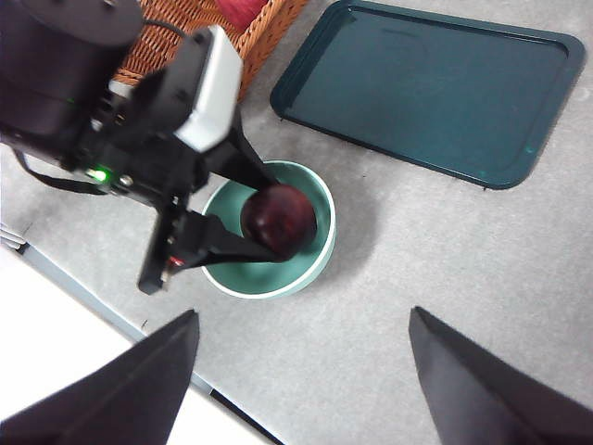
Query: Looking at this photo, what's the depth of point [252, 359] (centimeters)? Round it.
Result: 35
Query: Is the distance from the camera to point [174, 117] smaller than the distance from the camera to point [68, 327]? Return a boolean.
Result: True
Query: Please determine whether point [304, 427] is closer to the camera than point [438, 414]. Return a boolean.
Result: False
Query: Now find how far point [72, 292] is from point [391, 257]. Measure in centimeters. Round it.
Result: 34
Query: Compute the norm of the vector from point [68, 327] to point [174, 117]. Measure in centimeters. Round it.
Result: 32
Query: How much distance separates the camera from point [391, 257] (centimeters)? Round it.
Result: 35
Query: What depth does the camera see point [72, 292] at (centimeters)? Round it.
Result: 45
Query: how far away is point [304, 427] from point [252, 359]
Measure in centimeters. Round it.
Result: 7
